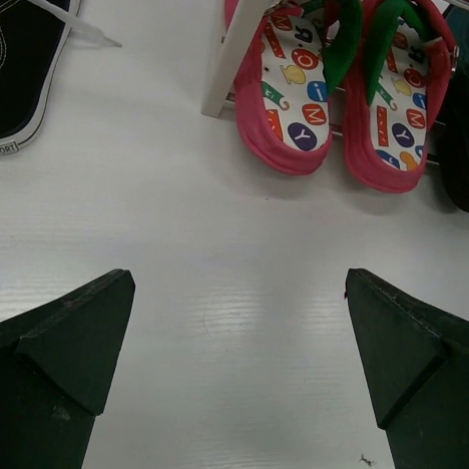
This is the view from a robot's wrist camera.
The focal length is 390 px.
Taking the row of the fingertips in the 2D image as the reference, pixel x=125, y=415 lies below it.
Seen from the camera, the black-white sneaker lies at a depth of 27.6 centimeters.
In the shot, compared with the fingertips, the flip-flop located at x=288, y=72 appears higher.
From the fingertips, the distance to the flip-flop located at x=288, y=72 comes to 24.9 centimeters.
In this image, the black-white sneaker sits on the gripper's left.
